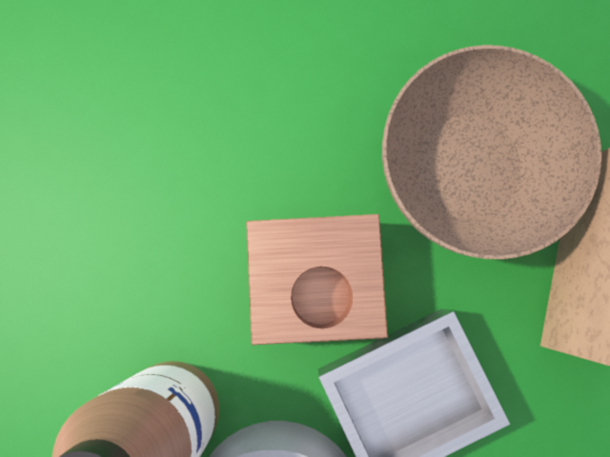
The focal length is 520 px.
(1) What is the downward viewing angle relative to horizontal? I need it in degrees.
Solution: 84 degrees.
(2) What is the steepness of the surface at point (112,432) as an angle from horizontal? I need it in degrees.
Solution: 61 degrees.
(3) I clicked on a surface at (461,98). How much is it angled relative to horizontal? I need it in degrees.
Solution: 46 degrees.
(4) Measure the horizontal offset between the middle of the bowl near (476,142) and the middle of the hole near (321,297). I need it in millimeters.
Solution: 108 mm.
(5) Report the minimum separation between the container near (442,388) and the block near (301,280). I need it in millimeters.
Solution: 5 mm.
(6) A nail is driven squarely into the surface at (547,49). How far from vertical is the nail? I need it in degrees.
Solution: 0 degrees.
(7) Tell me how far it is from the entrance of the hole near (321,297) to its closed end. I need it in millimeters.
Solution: 26 mm.
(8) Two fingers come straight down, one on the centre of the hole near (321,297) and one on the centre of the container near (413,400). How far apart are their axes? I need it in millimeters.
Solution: 69 mm.
